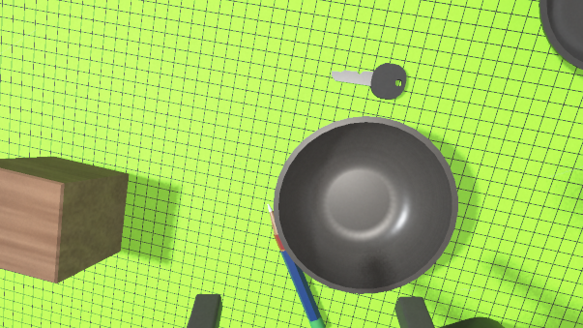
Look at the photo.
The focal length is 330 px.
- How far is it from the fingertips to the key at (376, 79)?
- 13.8 centimetres
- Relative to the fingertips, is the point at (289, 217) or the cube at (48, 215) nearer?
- The point at (289, 217)
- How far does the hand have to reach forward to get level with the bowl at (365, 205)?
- 8.9 centimetres
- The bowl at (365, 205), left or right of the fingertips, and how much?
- 4.1 centimetres to the right
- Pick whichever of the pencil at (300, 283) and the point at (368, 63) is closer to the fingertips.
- The pencil at (300, 283)
